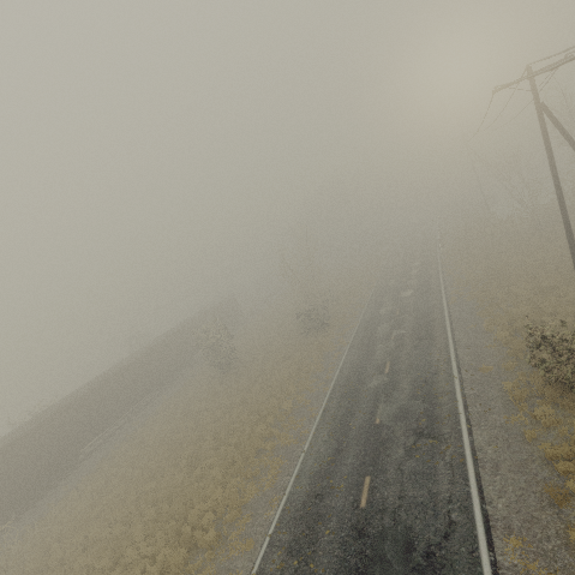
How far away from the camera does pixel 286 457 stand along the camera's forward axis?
19.0 m

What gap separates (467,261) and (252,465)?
101 ft

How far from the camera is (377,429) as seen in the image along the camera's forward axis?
1781 cm

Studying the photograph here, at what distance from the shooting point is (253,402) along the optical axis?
2751 centimetres

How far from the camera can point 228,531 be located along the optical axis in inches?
609

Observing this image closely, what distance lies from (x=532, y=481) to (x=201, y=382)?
96.5ft

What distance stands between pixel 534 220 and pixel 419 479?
34.1 metres

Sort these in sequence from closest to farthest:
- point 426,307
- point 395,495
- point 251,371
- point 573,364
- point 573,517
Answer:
point 573,517
point 395,495
point 573,364
point 426,307
point 251,371

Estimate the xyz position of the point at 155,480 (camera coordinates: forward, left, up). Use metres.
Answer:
(22.20, 8.03, -11.77)

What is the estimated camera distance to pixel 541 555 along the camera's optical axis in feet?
33.4

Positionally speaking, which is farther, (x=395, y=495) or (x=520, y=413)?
(x=520, y=413)

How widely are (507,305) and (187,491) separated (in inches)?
886

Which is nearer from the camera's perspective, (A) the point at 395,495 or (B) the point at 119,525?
(A) the point at 395,495

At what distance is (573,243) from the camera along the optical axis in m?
19.5

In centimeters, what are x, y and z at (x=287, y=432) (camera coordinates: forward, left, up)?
(2142, 7, -827)

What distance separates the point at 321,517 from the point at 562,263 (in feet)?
81.9

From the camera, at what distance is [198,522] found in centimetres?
1661

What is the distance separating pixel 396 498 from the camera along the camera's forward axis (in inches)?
528

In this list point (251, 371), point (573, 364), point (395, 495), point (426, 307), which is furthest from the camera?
point (251, 371)

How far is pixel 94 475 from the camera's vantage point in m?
26.3

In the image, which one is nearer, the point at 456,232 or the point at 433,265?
the point at 433,265
